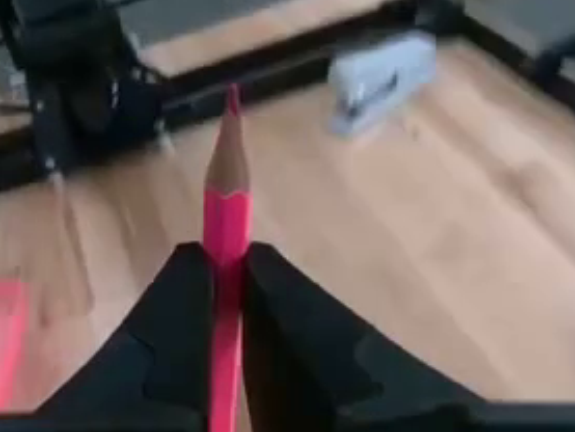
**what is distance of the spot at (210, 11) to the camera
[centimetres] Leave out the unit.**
274.6

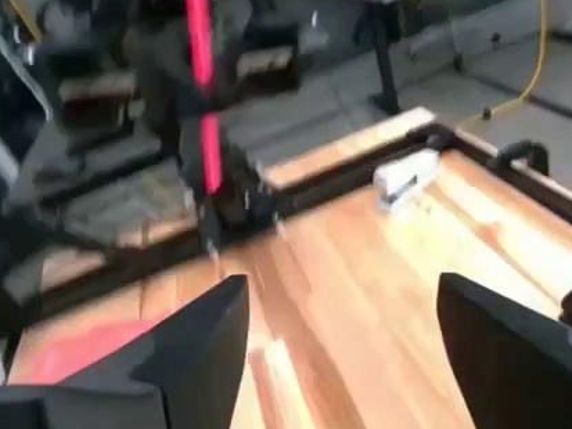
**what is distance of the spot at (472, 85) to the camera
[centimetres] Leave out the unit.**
296.9

